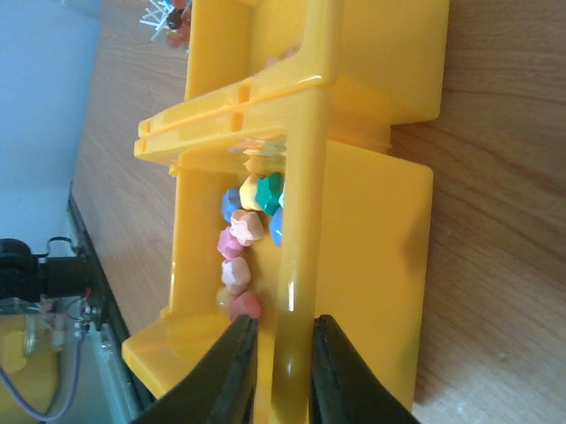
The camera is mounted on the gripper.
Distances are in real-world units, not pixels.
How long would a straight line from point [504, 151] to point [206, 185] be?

17.0 centimetres

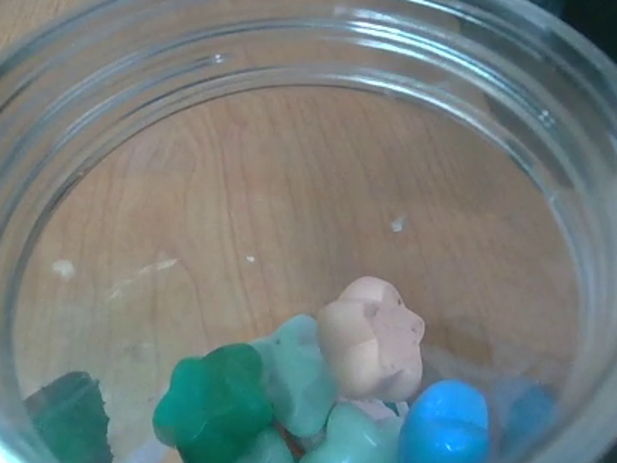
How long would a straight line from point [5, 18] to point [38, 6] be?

1.7 centimetres

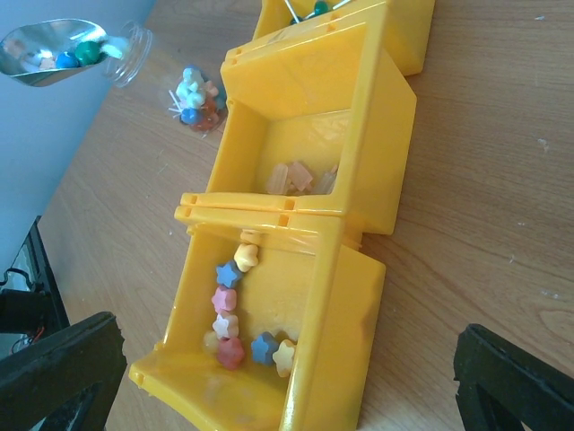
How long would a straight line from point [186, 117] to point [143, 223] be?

14.9 centimetres

